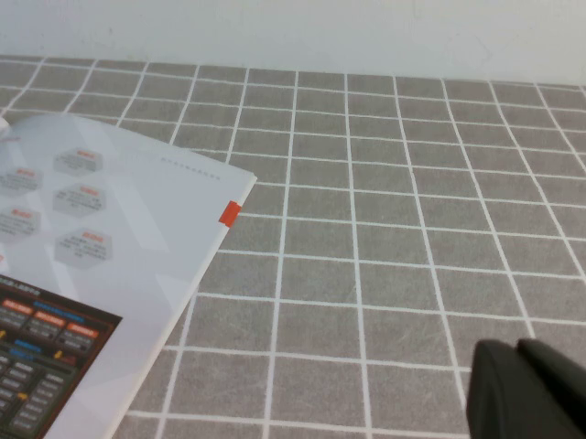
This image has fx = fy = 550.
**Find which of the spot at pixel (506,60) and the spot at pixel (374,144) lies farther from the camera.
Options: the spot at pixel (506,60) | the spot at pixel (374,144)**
the spot at pixel (506,60)

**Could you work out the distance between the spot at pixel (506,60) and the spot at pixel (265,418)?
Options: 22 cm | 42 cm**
42 cm

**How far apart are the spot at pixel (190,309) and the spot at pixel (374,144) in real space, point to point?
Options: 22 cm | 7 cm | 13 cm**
22 cm

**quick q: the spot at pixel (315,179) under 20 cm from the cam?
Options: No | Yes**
No

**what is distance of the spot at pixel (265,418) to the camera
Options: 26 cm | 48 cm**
26 cm

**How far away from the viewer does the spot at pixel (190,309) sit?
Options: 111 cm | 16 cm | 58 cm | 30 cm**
30 cm

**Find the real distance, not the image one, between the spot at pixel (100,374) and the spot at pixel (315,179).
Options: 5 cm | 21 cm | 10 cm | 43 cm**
21 cm

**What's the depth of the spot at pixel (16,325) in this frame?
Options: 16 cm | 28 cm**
28 cm

